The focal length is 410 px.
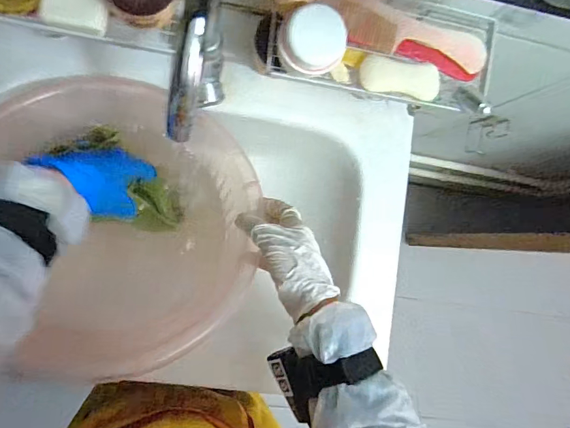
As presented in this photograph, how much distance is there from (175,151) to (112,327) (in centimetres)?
24.4

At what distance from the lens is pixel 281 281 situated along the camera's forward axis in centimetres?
39.9

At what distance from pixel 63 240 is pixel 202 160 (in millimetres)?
269

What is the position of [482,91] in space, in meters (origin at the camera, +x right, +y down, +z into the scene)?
(0.230, -0.143, 0.501)

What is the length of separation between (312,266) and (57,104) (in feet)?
1.18

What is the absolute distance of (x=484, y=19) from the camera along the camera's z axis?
0.50 metres

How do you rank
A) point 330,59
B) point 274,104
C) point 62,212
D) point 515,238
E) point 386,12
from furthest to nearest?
point 515,238, point 274,104, point 386,12, point 330,59, point 62,212

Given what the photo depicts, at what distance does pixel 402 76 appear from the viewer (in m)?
0.46

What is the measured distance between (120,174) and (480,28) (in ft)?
1.57

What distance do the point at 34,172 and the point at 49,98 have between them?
212 millimetres

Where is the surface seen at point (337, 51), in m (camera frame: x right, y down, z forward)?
(0.051, -0.162, 0.416)

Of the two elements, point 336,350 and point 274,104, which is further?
point 274,104

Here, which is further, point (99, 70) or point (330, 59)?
point (99, 70)

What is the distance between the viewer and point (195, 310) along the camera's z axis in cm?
55.4

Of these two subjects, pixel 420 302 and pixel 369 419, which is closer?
pixel 369 419

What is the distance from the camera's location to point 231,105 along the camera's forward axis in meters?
0.57

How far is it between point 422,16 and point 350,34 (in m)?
0.10

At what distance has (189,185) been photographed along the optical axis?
56.2 centimetres

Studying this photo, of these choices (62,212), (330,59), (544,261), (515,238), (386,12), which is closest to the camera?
(62,212)

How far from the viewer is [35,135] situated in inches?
18.00

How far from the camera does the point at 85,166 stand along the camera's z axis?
0.50 m

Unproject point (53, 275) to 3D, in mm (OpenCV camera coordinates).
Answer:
(-273, 73, 469)

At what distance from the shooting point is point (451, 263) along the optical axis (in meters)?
0.81
